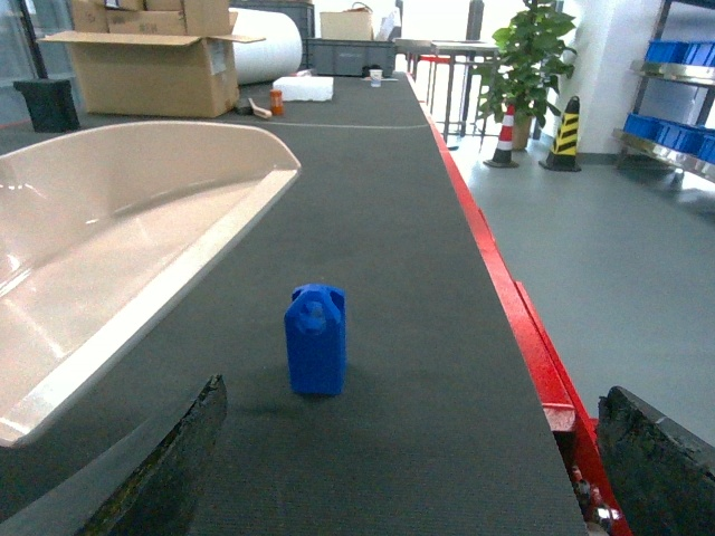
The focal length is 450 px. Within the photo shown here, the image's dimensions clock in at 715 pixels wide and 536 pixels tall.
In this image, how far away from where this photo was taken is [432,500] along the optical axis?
306mm

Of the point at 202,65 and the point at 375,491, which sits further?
the point at 202,65

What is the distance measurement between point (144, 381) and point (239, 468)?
0.136m

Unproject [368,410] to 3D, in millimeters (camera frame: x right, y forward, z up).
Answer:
(3, 377, -112)

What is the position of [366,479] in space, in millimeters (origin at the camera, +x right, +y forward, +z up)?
(2, 321, -145)

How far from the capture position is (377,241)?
0.692 metres

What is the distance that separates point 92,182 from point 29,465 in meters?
0.222

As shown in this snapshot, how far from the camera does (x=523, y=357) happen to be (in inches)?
17.40

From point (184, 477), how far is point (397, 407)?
31.5cm

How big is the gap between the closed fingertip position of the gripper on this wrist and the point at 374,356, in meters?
0.341

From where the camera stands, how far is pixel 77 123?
4.444 ft

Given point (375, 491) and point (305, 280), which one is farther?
point (305, 280)

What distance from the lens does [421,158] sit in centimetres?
112.9

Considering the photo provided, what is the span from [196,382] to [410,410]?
19.2cm

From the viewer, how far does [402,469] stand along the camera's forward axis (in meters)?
0.328

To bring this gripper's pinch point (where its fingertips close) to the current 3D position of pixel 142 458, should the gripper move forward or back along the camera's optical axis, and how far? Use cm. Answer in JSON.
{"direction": "back", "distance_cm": 3.0}

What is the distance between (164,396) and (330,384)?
143 millimetres

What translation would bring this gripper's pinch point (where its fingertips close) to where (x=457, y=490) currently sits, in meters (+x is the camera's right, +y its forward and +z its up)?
(0.056, 0.212, -0.127)

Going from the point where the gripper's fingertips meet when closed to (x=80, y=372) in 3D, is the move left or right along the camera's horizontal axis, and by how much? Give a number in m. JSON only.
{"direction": "left", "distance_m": 0.145}

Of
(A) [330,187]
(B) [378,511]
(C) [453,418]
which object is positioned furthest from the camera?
(A) [330,187]

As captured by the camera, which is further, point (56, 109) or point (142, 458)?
point (56, 109)

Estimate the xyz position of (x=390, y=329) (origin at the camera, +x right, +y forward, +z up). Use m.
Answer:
(0.028, 0.478, -0.056)

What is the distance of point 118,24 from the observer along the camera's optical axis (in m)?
1.414

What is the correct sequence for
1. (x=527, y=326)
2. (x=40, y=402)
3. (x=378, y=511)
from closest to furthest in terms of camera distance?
(x=40, y=402), (x=378, y=511), (x=527, y=326)

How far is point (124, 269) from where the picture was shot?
0.364 meters

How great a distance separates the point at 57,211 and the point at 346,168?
0.740 meters

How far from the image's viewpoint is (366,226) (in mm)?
743
